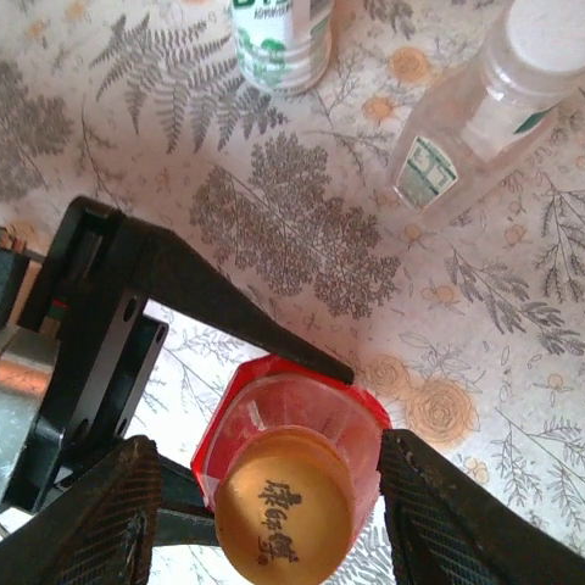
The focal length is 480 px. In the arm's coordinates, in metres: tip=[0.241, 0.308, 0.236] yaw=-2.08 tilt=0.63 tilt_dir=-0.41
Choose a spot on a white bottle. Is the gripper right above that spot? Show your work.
White bottle: at (280, 35)
Going straight down, the gripper lands at: (270, 454)
Gap right in the picture: about -0.001 m
Gap up in the picture: about 0.209 m
Picture right, in the arm's axes = (cos(yaw), sin(yaw)) = (cos(-2.08), sin(-2.08)) = (-0.487, -0.873)
Picture up, in the arm's axes = (-sin(yaw), cos(yaw)) = (0.873, -0.487)
Move = gap right * picture right + gap up * picture up = -0.001 * (-0.487, -0.873) + 0.209 * (0.873, -0.487) = (0.183, -0.101) m
Target = tip + move = (0.241, 0.308) + (0.183, -0.101) = (0.424, 0.207) m
Length of the move = sqrt(0.183^2 + (-0.101)^2) = 0.209 m
Lined up (within 0.02 m)? 0.209 >= 0.02, so no
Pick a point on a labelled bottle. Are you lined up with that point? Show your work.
Labelled bottle: at (486, 112)
Going straight down, the gripper lands at: (270, 454)
Gap right in the picture: about 0.089 m
Gap up in the picture: about 0.126 m
Picture right, in the arm's axes = (cos(yaw), sin(yaw)) = (cos(-2.08), sin(-2.08)) = (-0.487, -0.873)
Picture up, in the arm's axes = (-sin(yaw), cos(yaw)) = (0.873, -0.487)
Move = gap right * picture right + gap up * picture up = 0.089 * (-0.487, -0.873) + 0.126 * (0.873, -0.487) = (0.067, -0.139) m
Target = tip + move = (0.241, 0.308) + (0.067, -0.139) = (0.308, 0.169) m
Length of the move = sqrt(0.067^2 + (-0.139)^2) = 0.154 m
Lined up (within 0.02 m)? 0.154 >= 0.02, so no
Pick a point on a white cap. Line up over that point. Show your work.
White cap: at (560, 37)
Going straight down, the gripper lands at: (270, 454)
Gap right in the picture: about 0.101 m
Gap up in the picture: about 0.133 m
Picture right, in the arm's axes = (cos(yaw), sin(yaw)) = (cos(-2.08), sin(-2.08)) = (-0.487, -0.873)
Picture up, in the arm's axes = (-sin(yaw), cos(yaw)) = (0.873, -0.487)
Move = gap right * picture right + gap up * picture up = 0.101 * (-0.487, -0.873) + 0.133 * (0.873, -0.487) = (0.067, -0.153) m
Target = tip + move = (0.241, 0.308) + (0.067, -0.153) = (0.308, 0.155) m
Length of the move = sqrt(0.067^2 + (-0.153)^2) = 0.167 m
Lined up to begin with (within 0.02 m)? 0.167 >= 0.02, so no
